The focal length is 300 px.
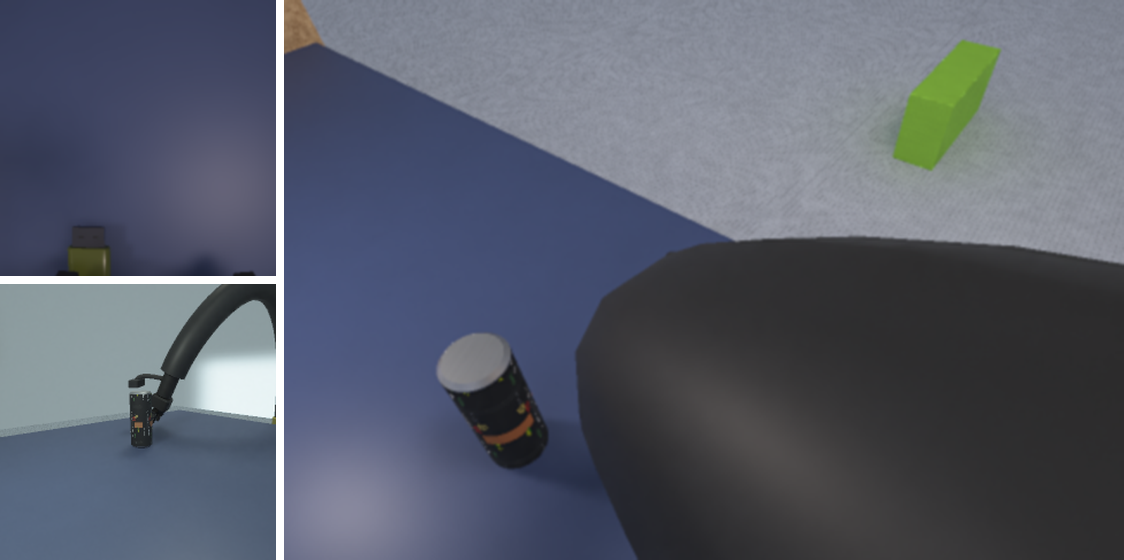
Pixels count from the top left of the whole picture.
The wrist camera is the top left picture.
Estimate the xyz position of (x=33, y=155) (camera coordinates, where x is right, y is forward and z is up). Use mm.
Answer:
(-48, 132, -8)

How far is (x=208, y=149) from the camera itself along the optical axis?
5.34 inches

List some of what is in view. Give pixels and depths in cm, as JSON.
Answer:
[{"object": "plug", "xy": [90, 260], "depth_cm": 11.9}]

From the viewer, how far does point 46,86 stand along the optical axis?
0.449 feet

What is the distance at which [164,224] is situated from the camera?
0.130m

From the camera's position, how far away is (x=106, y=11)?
14.3 cm

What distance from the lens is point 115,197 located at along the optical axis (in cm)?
13.1

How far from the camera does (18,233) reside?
127 mm

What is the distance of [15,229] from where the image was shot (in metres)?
0.127

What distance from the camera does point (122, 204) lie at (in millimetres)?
131

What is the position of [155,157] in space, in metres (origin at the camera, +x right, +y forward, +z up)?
(0.008, 0.134, -0.009)
